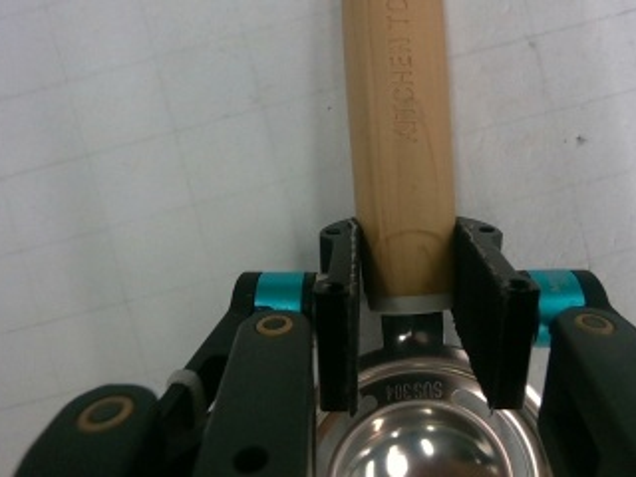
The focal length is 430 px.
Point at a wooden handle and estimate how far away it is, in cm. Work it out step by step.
Position in the image: (394, 44)
Edge pixels: (352, 159), (449, 152)
Size in the image = √((449 - 352)² + (159 - 152)²) = 97 px
Actual size ≈ 2.0 cm
Distance = focal length × actual size / size in the image = 430 × 2.0 / 97 = 8.9 cm
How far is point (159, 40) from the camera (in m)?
0.110
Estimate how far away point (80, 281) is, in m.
0.112
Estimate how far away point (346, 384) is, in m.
0.070
